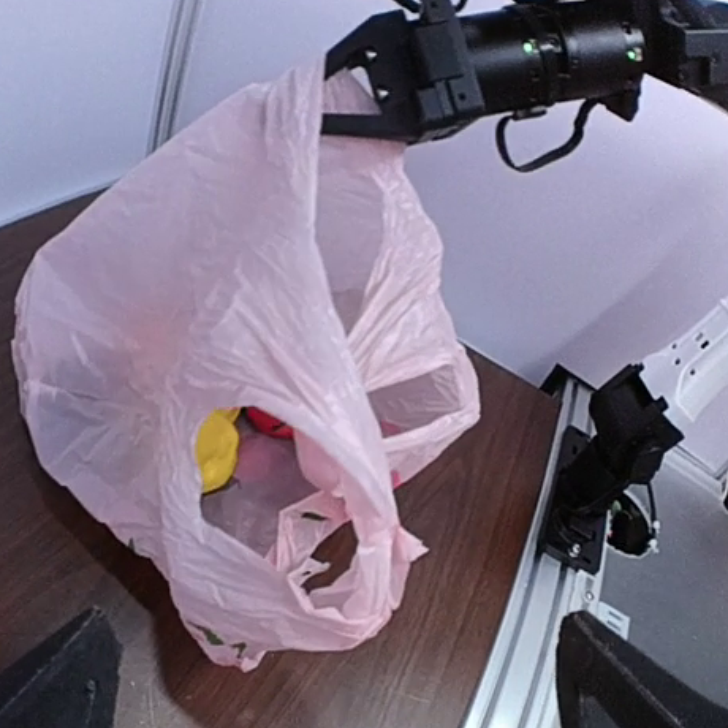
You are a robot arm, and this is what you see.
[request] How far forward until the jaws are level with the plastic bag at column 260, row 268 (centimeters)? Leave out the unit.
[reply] 15.0
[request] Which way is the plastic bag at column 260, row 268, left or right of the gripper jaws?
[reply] left
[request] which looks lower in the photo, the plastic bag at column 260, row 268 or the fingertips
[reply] the fingertips
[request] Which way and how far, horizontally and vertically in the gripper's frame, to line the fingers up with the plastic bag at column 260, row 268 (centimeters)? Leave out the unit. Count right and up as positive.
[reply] [-3.2, 3.7]
